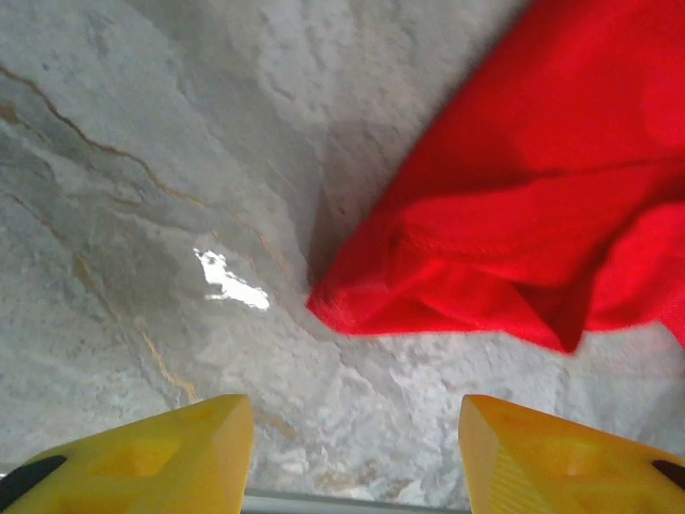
The axial distance from the jaws to the red cloth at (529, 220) is 4 cm.
The sideways and vertical offset from the gripper's axis to the red cloth is 5 cm right and 3 cm up.
